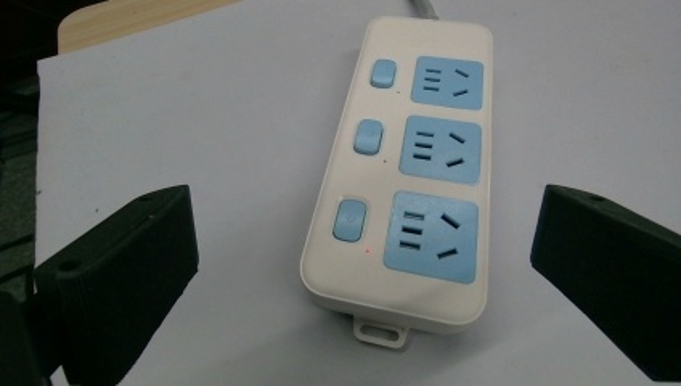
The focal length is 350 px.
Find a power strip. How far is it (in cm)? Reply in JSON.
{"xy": [394, 261], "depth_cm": 13.3}
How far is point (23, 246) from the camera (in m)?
0.873
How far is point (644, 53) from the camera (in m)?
0.215
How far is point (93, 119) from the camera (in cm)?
21.9
